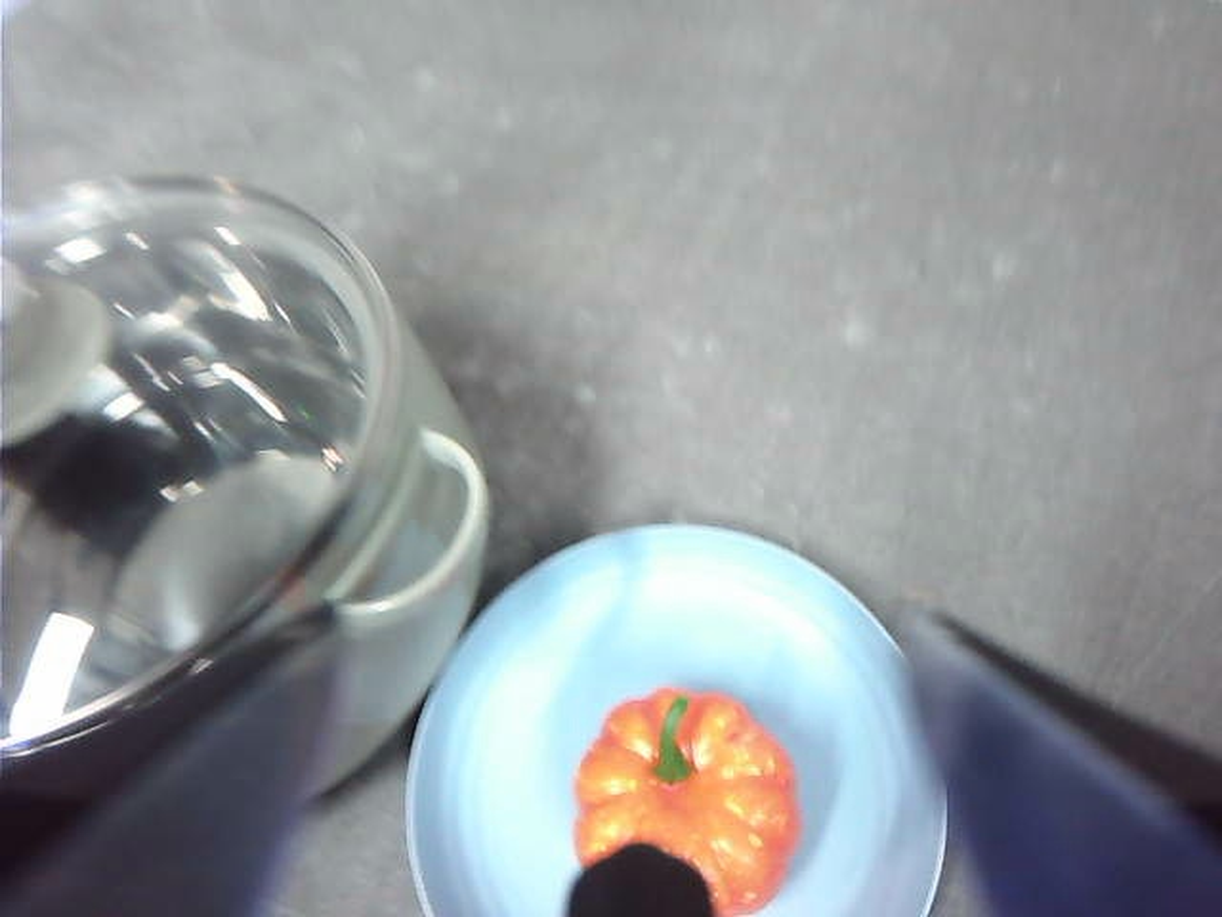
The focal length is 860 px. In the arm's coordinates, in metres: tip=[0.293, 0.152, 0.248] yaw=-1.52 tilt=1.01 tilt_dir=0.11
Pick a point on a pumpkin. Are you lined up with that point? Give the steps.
Pumpkin: pixel (686, 791)
Where the gripper would land if lowered vertically: (670, 868)
Error right in the picture ≈ 0.006 m
Error up in the picture ≈ 0.023 m
Picture right, in the arm's axes = (cos(yaw), sin(yaw)) = (cos(-1.52), sin(-1.52)) = (0.051, -0.999)
Picture up, in the arm's axes = (-sin(yaw), cos(yaw)) = (0.999, 0.051)
Move = error right × picture right + error up × picture up = 0.006 × (0.051, -0.999) + 0.023 × (0.999, 0.051) = (0.023, -0.005) m
New position = tip + move = (0.293, 0.152) + (0.023, -0.005) = (0.316, 0.147) m
Length of the move = √(0.023² + (-0.005)²) = 0.024 m
Lined up (within 0.02 m)? 0.024 ≥ 0.02, so no
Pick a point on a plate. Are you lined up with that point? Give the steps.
Plate: pixel (556, 669)
Where the gripper would land if lowered vertically: (670, 868)
Error right in the picture ≈ -0.049 m
Error up in the picture ≈ 0.088 m
Picture right, in the arm's axes = (cos(yaw), sin(yaw)) = (cos(-1.52), sin(-1.52)) = (0.051, -0.999)
Picture up, in the arm's axes = (-sin(yaw), cos(yaw)) = (0.999, 0.051)
Move = error right × picture right + error up × picture up = -0.049 × (0.051, -0.999) + 0.088 × (0.999, 0.051) = (0.085, 0.053) m
New position = tip + move = (0.293, 0.152) + (0.085, 0.053) = (0.378, 0.205) m
Length of the move = √(0.085² + 0.053²) = 0.100 m
Lined up (within 0.02 m)? 0.100 ≥ 0.02, so no
